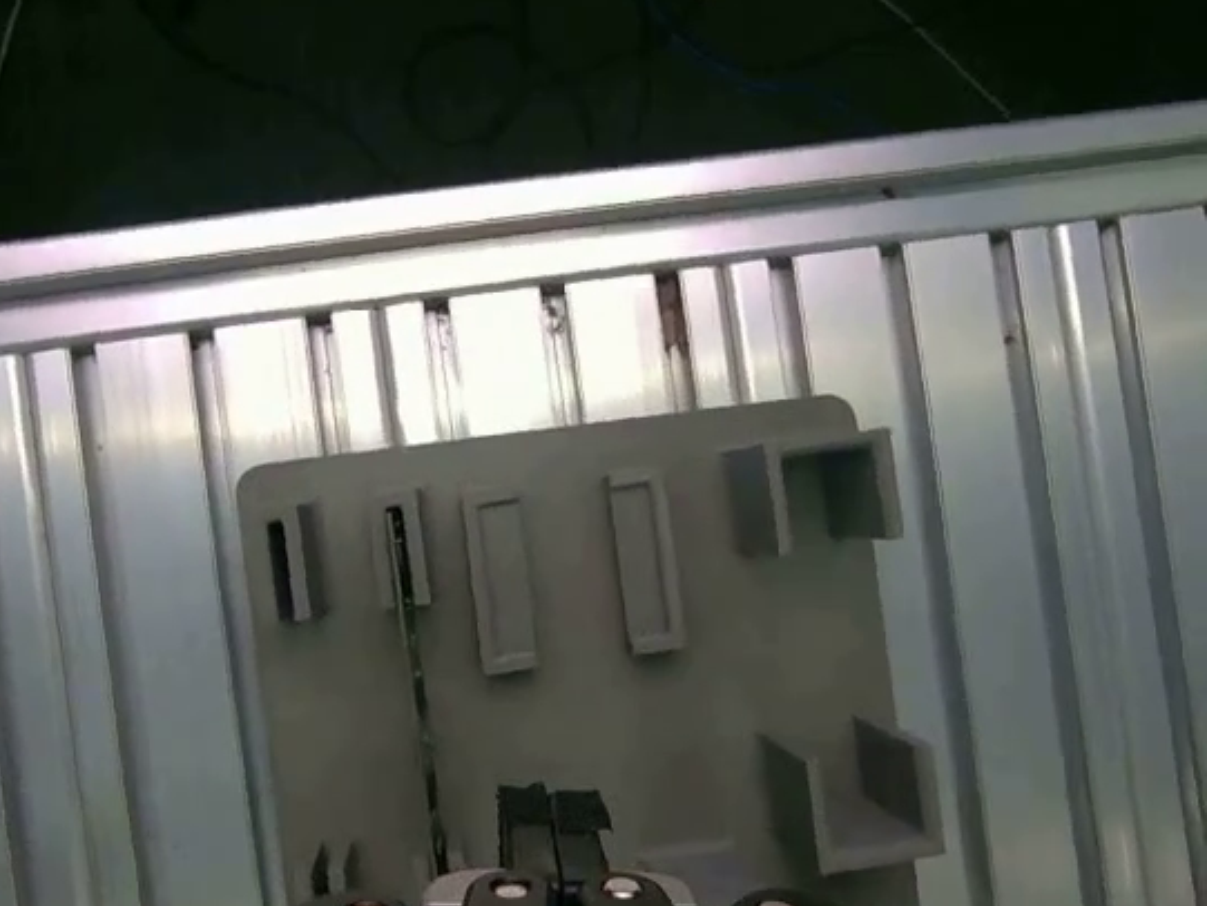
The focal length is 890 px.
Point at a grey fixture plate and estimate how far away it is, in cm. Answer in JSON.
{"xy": [654, 666], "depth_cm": 29.1}
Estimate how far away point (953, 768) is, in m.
0.302
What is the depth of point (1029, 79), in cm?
118.2
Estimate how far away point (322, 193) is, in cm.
113.3
